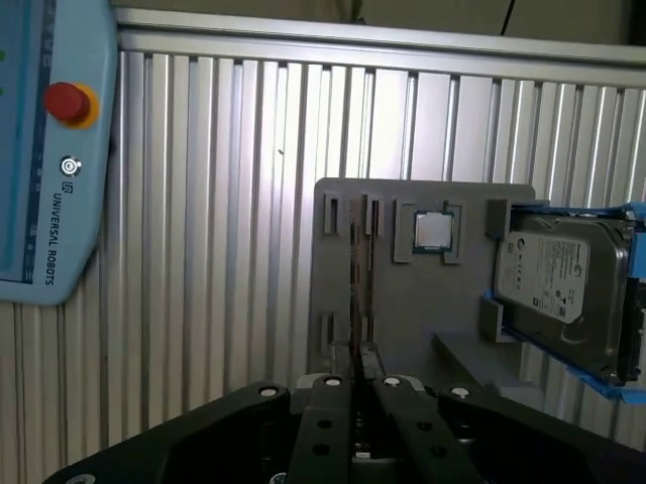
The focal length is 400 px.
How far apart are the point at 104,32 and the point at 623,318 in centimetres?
42.2

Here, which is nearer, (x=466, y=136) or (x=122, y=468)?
(x=122, y=468)

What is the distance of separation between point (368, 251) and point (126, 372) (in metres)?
0.263

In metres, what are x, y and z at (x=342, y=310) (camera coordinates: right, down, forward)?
(0.017, 0.059, 0.371)

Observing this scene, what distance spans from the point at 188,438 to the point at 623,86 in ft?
1.507

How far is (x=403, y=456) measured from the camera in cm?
8.2

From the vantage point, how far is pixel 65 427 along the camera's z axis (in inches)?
15.33

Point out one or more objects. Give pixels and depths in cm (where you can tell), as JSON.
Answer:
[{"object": "light-blue teach pendant", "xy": [49, 151], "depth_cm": 32.7}, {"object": "blue bracket", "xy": [549, 283], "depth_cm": 28.9}, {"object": "ram", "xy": [354, 291]}, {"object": "small square processor chip", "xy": [435, 230], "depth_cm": 35.6}]

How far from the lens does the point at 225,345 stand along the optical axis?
1.257 ft

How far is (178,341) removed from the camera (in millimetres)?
381

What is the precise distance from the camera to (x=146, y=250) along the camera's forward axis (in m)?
0.372

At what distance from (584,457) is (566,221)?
23.4cm

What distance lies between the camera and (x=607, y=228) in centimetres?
23.9

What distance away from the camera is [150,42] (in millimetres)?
349

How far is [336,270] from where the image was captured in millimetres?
369

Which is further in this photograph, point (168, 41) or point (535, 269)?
point (168, 41)

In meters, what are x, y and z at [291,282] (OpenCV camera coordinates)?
(-0.031, 0.034, 0.378)
